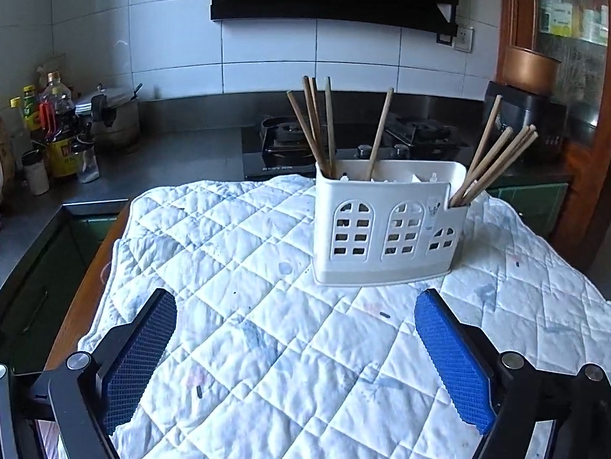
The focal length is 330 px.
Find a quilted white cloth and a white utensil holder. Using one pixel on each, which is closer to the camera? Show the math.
Quilted white cloth: pixel (296, 416), depth ≈ 24.5 cm
White utensil holder: pixel (387, 230), depth ≈ 36.3 cm
Depths: 24.5 < 36.3
Closer to the camera: quilted white cloth
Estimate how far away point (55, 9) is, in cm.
79.4
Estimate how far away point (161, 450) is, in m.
0.201
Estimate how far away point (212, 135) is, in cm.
104.0
